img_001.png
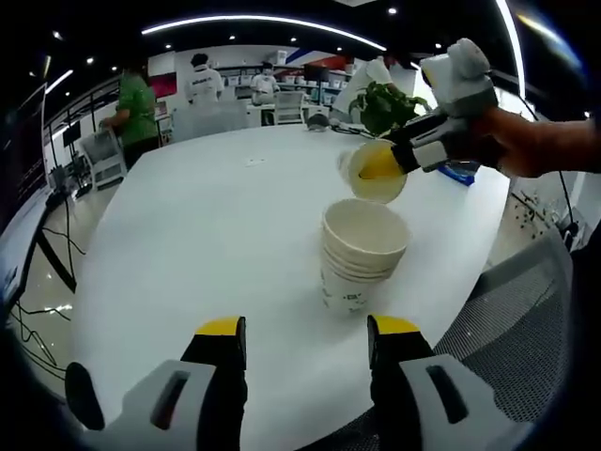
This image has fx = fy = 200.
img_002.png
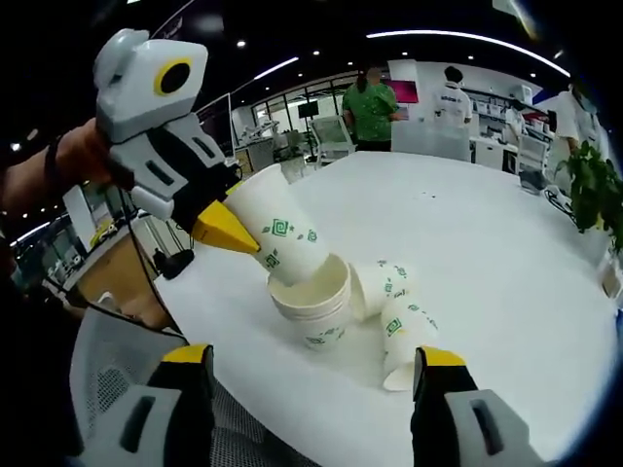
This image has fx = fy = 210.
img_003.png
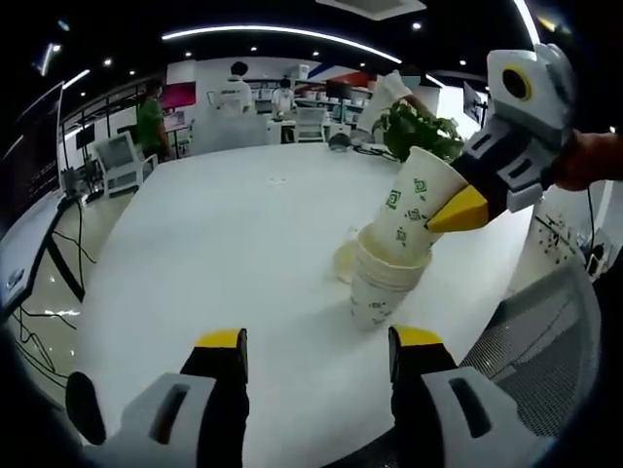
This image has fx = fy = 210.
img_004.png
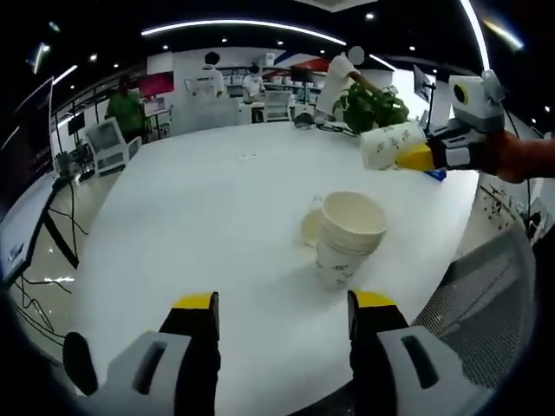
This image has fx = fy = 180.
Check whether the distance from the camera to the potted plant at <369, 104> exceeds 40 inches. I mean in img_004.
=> No
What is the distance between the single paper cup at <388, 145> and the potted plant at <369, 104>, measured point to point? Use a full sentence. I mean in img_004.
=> Taking depth into account, the single paper cup at <388, 145> and the potted plant at <369, 104> are 24.4 inches apart.
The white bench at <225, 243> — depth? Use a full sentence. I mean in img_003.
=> The camera sees the white bench at <225, 243> at a depth of 13.3 inches.
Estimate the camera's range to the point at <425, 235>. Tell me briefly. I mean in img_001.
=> The depth at the point at <425, 235> is 12.9 inches.
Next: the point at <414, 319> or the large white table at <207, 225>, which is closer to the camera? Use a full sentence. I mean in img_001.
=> In the depth comparison of the point at <414, 319> and the large white table at <207, 225>, the closer one is the point at <414, 319>.
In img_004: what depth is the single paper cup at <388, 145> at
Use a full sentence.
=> Looking through the camera, the single paper cup at <388, 145> is about 7.4 inches away.
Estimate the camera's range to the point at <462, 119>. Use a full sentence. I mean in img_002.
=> Measured from the camera, the point at <462, 119> is 50.6 inches away.
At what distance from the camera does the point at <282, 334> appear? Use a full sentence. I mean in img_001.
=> The point at <282, 334> appears at a camera distance of 7.4 inches.
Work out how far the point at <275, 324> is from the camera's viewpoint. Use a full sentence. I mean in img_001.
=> Measured from the camera, the point at <275, 324> is 7.7 inches away.
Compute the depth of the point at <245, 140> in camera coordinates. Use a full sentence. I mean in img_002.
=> The camera sees the point at <245, 140> at a depth of 171.6 inches.
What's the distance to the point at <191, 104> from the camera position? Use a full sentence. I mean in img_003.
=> In camera coordinates, the point at <191, 104> has a depth of 72.6 inches.
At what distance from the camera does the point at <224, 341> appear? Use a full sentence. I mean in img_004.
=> The point at <224, 341> has a depth from the camera of 6.1 inches.
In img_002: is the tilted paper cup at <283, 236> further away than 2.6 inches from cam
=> Yes
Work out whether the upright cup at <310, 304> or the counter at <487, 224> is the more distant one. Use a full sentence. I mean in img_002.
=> Of the upright cup at <310, 304> and the counter at <487, 224>, the more remote from the camera is the counter.
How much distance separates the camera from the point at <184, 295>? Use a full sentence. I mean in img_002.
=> The point at <184, 295> has a depth from the camera of 13.4 inches.
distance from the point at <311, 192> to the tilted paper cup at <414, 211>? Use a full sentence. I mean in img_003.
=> Measured in 3D, the distance from the point at <311, 192> to the tilted paper cup at <414, 211> is 16.2 inches.
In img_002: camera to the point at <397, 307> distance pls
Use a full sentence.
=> In camera coordinates, the point at <397, 307> has a depth of 7.4 inches.
